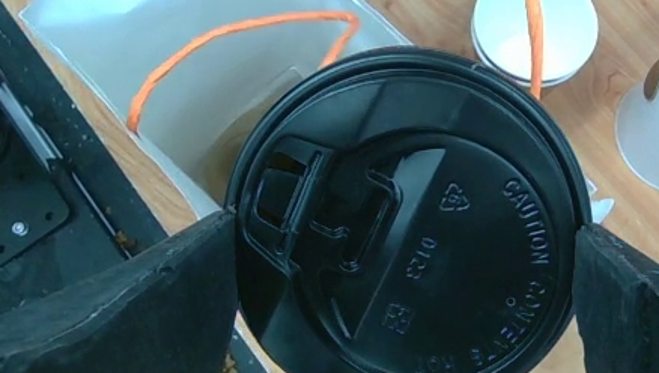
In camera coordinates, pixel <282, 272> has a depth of 0.147 metres.
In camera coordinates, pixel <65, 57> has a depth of 0.282 metres.
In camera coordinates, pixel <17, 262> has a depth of 0.525 metres.
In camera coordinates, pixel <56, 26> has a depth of 0.278 metres.
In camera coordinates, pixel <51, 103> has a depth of 0.565 metres.
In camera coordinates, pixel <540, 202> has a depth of 0.138 metres.
